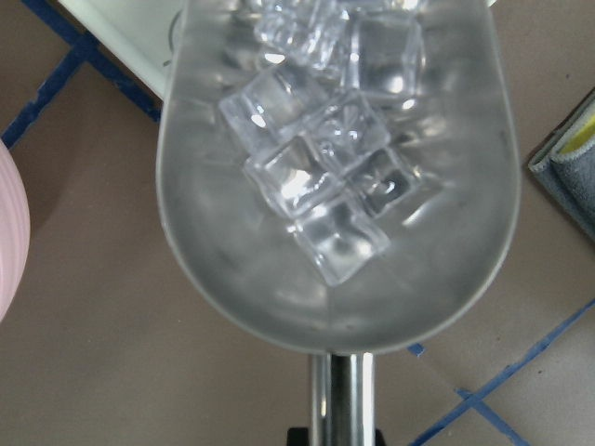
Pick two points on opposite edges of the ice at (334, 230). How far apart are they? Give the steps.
Actual span ≈ 2.6 cm
Edge pixels: (317, 206), (362, 267)
Span in the image = √((362 - 317)² + (267 - 206)²) = 76 px
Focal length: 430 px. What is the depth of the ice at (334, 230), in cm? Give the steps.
Depth = focal length · actual span / span in the image = 430 · 2.6 / 76 = 14.7 cm
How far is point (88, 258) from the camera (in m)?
0.299
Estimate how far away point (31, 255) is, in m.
0.295
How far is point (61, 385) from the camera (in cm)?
33.0
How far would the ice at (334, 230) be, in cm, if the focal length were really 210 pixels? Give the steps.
Depth = focal length · actual span / span in the image = 210 · 2.6 / 76 = 7.2 cm
